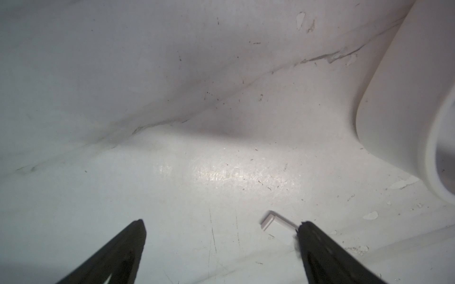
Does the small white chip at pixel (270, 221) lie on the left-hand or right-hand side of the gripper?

Right

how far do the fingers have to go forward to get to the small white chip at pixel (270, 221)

5.5 centimetres

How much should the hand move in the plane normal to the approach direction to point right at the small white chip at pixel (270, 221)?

5.0 centimetres to the right, 6.4 centimetres down

